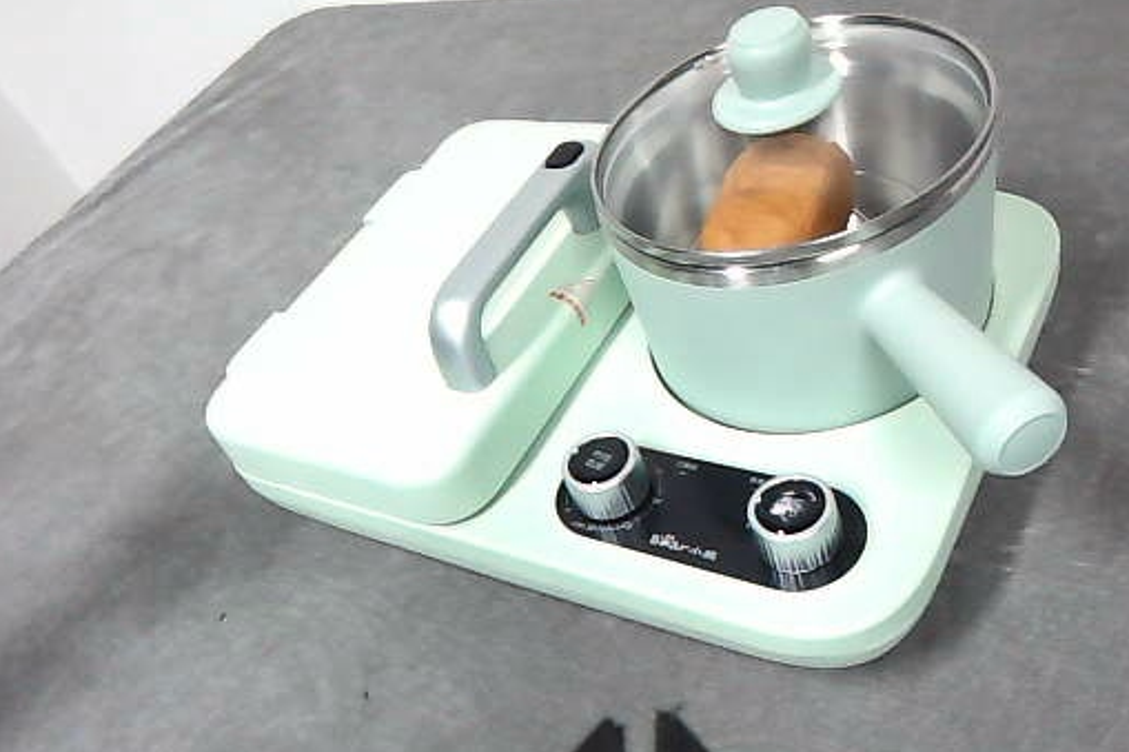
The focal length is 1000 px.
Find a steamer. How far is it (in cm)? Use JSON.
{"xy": [808, 316], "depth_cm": 36.0}
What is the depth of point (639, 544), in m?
0.400
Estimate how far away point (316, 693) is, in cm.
46.5
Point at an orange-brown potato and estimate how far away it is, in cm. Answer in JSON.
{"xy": [779, 191], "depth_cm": 37.9}
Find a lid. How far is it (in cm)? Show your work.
Position in the image: (795, 136)
Opposite edges: (600, 207), (989, 70)
Apparent span = sqrt((989 - 600)**2 + (207 - 70)**2) = 412 px
Real span ~ 15.1 cm
Depth = focal length * real span / apparent span = 1000 * 15.1 / 412 = 36.7 cm
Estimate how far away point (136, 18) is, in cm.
112.5
